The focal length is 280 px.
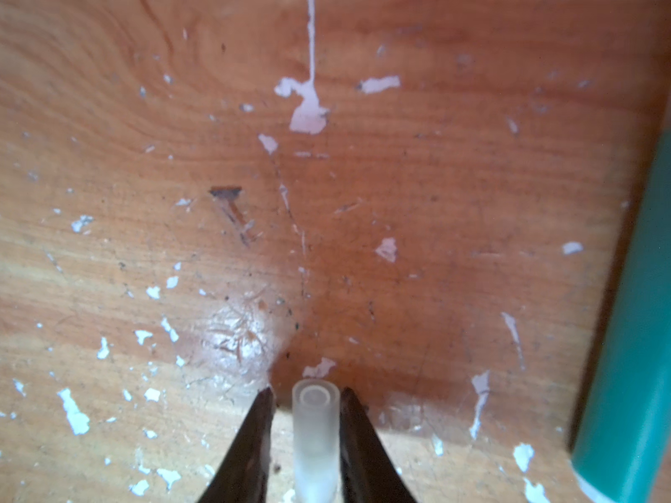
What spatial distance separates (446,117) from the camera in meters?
0.079

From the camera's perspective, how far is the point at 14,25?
0.241 feet

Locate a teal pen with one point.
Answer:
[653, 305]

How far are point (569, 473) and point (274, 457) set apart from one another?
0.100 meters

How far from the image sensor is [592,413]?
93 millimetres

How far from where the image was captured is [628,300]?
0.084m

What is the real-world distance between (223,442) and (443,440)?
0.079 meters

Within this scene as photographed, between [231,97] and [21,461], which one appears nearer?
[231,97]

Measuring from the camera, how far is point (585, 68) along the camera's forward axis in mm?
77

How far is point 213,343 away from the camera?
0.314 ft

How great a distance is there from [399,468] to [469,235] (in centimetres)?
8.1

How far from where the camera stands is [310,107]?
79mm

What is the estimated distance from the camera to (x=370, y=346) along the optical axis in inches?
3.74

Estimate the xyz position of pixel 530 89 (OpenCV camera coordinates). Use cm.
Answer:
(5.0, -3.9, 7.8)

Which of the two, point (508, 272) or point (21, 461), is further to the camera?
point (21, 461)

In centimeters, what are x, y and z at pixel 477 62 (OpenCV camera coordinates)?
(3.6, -4.6, 7.6)

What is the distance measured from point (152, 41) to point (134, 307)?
8.0 centimetres

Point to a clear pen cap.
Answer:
(315, 431)
